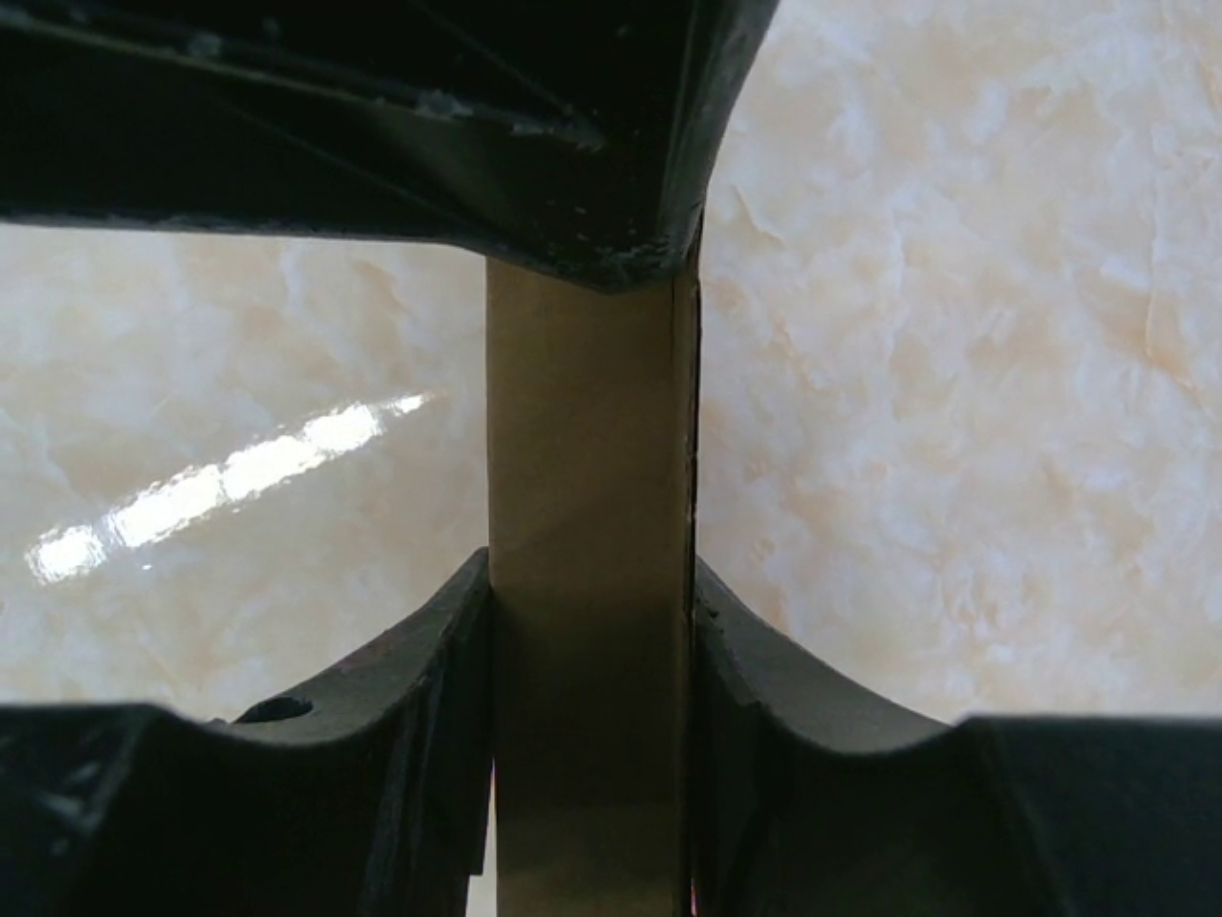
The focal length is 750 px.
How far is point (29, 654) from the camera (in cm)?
22.1
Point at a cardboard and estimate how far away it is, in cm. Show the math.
Location: (592, 371)
Edges: (491, 582), (690, 582)
Span in pixels = 690 − 491 = 199 px
Actual span ≈ 3.2 cm
Distance from the camera = focal length × actual span / span in pixels = 750 × 3.2 / 199 = 12.1 cm
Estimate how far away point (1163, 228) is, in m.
0.303
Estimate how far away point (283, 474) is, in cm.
23.4
